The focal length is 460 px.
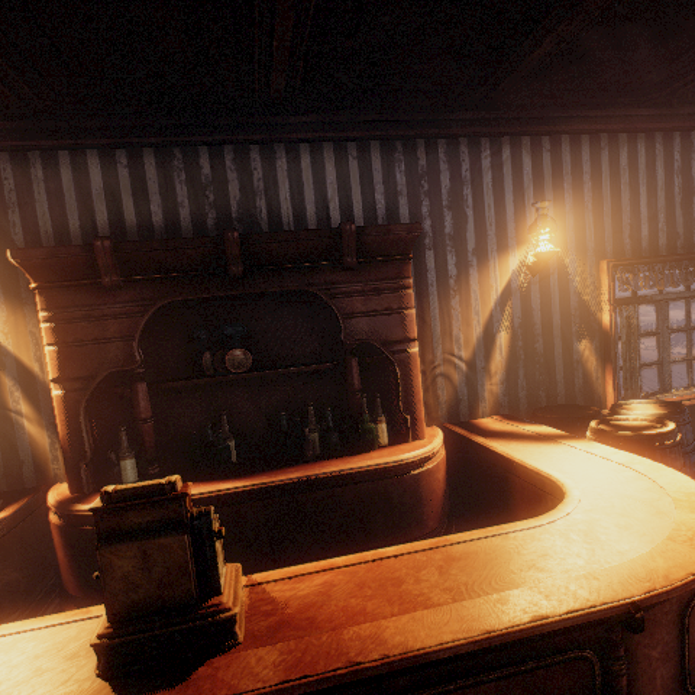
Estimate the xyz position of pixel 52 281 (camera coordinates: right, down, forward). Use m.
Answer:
(-2.23, -0.49, 3.54)

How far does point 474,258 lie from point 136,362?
10.7 feet

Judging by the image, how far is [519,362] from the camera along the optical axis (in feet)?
15.7

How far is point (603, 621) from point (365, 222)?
3580 millimetres

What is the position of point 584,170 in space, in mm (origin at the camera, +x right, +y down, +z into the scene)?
(2434, -1812, 4854)

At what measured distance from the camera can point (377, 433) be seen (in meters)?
4.03

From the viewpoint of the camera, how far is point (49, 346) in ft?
11.7

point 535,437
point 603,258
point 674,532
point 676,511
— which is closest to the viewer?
point 674,532

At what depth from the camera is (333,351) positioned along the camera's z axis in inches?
171

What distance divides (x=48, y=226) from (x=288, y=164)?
209cm

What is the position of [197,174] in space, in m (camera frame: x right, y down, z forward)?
(-1.31, -1.50, 4.12)

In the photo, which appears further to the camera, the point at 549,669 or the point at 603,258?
the point at 603,258

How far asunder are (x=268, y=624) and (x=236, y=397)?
8.58 ft

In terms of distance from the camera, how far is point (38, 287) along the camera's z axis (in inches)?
138

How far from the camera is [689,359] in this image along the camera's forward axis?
522cm

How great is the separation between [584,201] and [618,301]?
1.11 metres

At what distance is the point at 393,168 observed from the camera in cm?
446

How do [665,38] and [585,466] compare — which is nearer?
[585,466]

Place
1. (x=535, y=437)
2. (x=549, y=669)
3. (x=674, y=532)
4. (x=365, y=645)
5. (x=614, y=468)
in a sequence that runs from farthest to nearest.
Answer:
(x=535, y=437) → (x=614, y=468) → (x=674, y=532) → (x=549, y=669) → (x=365, y=645)

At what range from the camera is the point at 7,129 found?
148 inches

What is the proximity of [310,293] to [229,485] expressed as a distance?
1.83m

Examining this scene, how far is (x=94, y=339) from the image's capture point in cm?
362

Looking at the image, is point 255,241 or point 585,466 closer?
point 585,466
